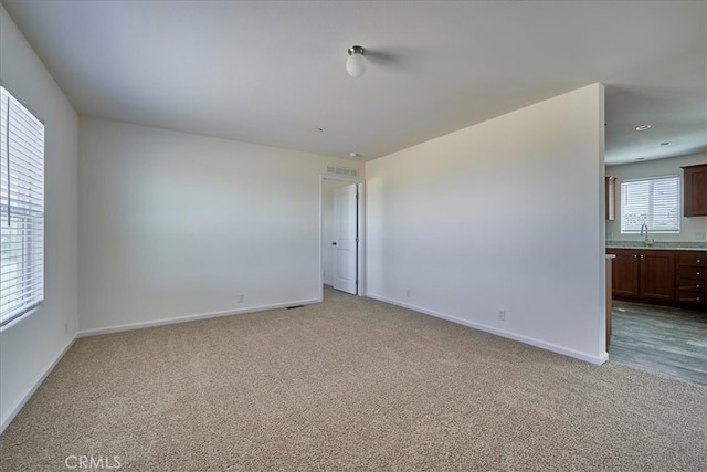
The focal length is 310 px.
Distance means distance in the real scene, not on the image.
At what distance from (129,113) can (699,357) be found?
21.2 feet

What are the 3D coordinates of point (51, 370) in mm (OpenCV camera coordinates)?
(-2579, 1150, 2639)

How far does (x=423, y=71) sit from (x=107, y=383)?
11.8 ft

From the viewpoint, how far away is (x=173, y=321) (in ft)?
13.5

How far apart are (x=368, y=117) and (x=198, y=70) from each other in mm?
1814

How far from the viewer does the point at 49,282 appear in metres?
2.69

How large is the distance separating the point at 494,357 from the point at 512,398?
0.77 metres

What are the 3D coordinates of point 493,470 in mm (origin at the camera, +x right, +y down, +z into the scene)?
(706, 1183, 1562)

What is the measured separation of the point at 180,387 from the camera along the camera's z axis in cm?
239

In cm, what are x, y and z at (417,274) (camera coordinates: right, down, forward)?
(98, 60, 479)

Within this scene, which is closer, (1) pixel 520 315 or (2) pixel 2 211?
(2) pixel 2 211

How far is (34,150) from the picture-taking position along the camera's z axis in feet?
7.79

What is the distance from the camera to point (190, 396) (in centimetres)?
227

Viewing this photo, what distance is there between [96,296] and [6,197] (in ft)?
7.00

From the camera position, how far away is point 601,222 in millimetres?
2834

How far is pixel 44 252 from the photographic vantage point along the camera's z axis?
8.53 feet

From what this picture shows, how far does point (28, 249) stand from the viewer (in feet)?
7.58

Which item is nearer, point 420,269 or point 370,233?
point 420,269

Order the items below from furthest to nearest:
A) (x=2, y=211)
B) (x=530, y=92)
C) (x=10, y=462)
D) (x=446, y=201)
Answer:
(x=446, y=201)
(x=530, y=92)
(x=2, y=211)
(x=10, y=462)

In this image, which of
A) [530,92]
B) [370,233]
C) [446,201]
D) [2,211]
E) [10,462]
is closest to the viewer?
[10,462]

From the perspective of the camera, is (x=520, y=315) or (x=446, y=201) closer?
(x=520, y=315)

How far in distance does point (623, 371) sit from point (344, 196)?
16.2ft

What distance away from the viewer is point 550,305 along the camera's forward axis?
3.19 m
